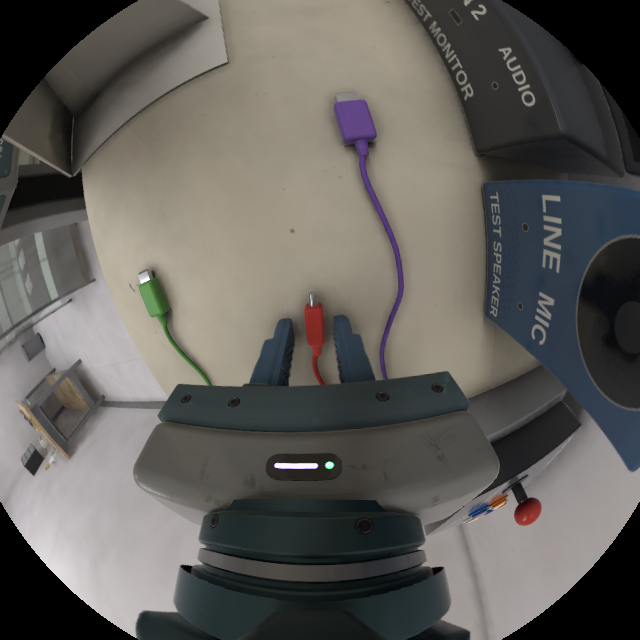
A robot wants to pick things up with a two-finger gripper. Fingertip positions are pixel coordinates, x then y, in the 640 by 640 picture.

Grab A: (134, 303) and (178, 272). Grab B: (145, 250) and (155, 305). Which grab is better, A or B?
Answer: A

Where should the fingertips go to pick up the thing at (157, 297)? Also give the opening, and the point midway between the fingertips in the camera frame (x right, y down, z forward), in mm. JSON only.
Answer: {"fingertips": [[142, 320], [188, 297]], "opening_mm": 63, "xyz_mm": [-130, -9, 152]}

